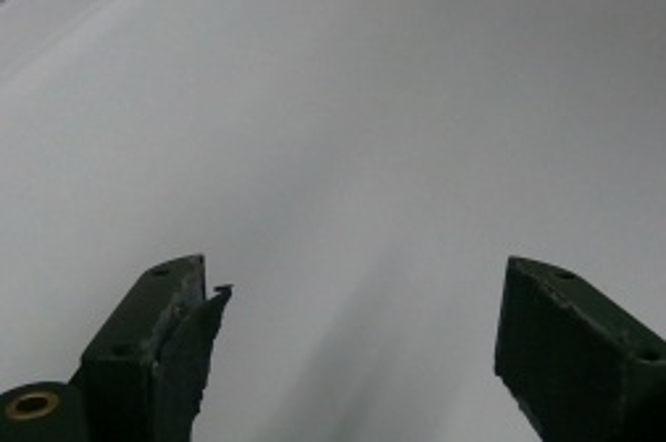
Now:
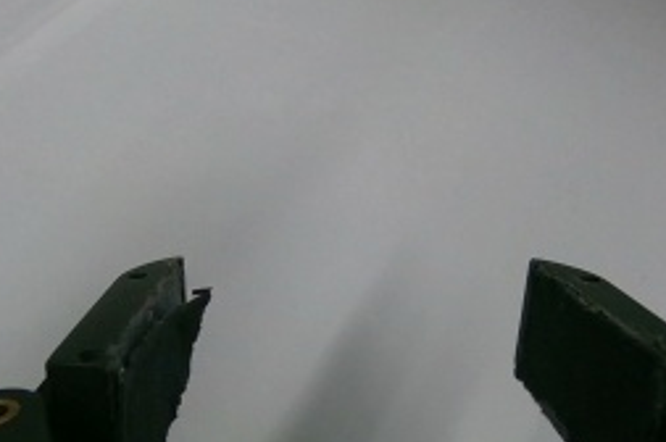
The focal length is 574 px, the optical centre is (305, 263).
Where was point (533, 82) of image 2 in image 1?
[505, 99]
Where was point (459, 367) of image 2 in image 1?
[438, 367]
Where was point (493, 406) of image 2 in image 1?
[472, 404]
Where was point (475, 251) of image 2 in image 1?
[452, 258]
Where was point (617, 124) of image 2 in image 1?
[586, 136]
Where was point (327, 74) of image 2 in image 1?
[310, 96]
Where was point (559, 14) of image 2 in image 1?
[529, 34]
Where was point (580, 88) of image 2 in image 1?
[550, 103]
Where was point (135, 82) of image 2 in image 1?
[128, 108]
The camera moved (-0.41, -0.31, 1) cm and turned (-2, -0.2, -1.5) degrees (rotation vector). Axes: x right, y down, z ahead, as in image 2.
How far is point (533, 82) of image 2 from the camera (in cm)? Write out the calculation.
Same point in image 1: (505, 99)
Lens distortion: small
Corrected for the turn = (505, 99) rotated by (2, 0.2, 1.5) degrees = (514, 82)
Disparity in x = 514 - 533 = -19 px
Pixels from centre = 514 - 305 = 209 px
Depth = (focal length * move right - pixels from centre * move ahead) / disparity = (574 * (-0.41) - 209 * 1) / (-19) = (-235.34 - 209) / (-19) = -444.34 / (-19) = 23.4 cm
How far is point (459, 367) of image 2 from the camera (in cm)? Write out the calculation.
Same point in image 1: (438, 367)
Lens distortion: small
Corrected for the turn = (438, 367) rotated by (2, 0.2, 1.5) degrees = (437, 350)
Disparity in x = 437 - 459 = -22 px
Pixels from centre = 437 - 305 = 132 px
Depth = (focal length * move right - pixels from centre * move ahead) / disparity = (574 * (-0.41) - 132 * 1) / (-22) = (-235.34 - 132) / (-22) = -367.34 / (-22) = 16.7 cm
